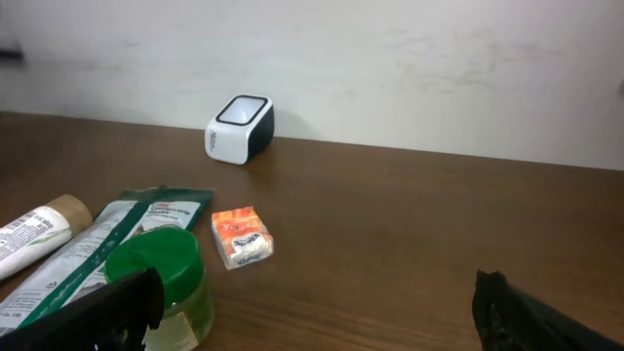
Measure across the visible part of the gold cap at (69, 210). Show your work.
Physical size ≈ 4.8 cm
Opposite edges: (58, 197), (85, 228)
Apparent size = √((85 − 58)² + (228 − 197)²) = 41 px
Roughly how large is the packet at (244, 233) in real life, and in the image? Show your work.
Physical size ≈ 5.4 cm
Opposite edges: (217, 243), (265, 227)
Apparent size = √((265 − 217)² + (243 − 227)²) = 51 px
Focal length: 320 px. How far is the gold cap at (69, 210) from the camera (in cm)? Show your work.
Depth = focal length × physical size / apparent size = 320 × 4.8 / 41 = 37.5 cm
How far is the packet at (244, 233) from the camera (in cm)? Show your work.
Depth = focal length × physical size / apparent size = 320 × 5.4 / 51 = 33.9 cm
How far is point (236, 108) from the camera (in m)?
0.57
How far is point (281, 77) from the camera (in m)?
0.60
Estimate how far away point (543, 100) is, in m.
0.52
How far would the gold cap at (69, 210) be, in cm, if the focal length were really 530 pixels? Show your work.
Depth = focal length × physical size / apparent size = 530 × 4.8 / 41 = 62.0 cm
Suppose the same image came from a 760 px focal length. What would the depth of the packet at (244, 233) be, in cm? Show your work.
Depth = focal length × physical size / apparent size = 760 × 5.4 / 51 = 80.5 cm
